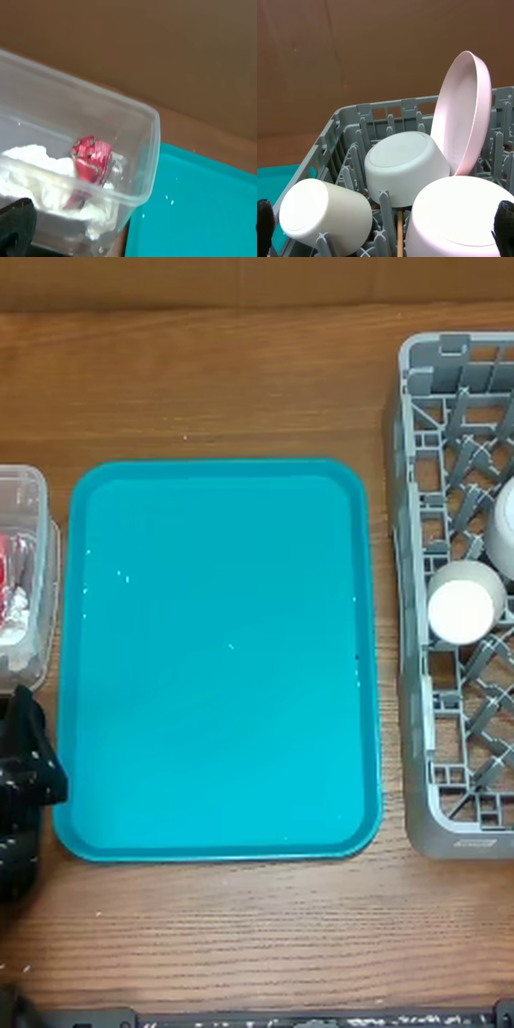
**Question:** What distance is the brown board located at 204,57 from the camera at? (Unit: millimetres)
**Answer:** approximately 536 mm

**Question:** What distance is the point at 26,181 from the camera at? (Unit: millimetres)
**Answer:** approximately 239 mm

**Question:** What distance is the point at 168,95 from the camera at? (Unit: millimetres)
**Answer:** approximately 602 mm

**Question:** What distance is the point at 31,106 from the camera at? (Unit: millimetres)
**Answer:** approximately 379 mm

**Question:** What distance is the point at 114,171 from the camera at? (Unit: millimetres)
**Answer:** approximately 356 mm

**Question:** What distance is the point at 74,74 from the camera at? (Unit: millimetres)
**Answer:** approximately 615 mm

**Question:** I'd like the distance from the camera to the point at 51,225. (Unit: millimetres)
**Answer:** approximately 231 mm

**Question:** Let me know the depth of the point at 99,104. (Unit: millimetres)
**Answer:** approximately 350 mm

